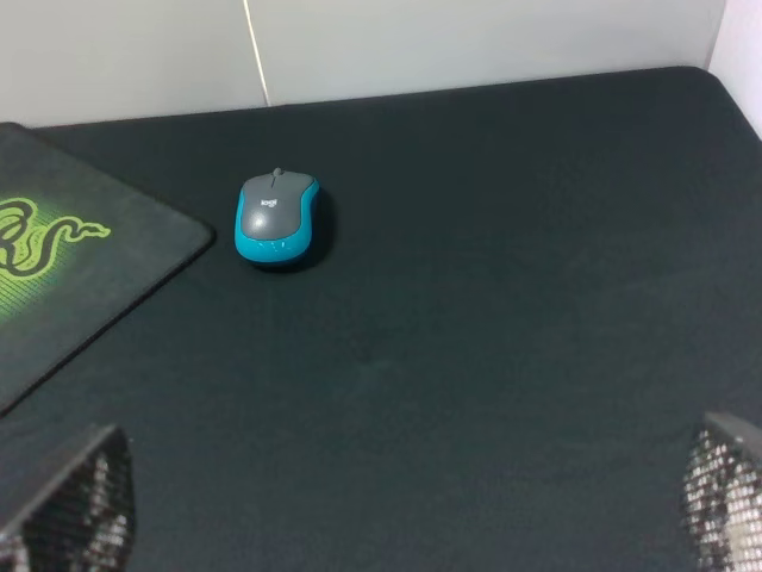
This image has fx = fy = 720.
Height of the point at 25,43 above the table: 7.8 centimetres
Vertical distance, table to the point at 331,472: 0.0 centimetres
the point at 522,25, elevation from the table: 5.3 centimetres
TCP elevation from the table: 24.7 centimetres
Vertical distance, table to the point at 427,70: 2.0 centimetres
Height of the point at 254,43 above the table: 6.0 centimetres
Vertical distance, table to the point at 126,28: 8.2 centimetres
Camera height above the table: 35.5 centimetres
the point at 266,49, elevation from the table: 5.4 centimetres
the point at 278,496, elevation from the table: 0.0 centimetres
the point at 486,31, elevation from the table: 5.1 centimetres
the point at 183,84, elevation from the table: 2.7 centimetres
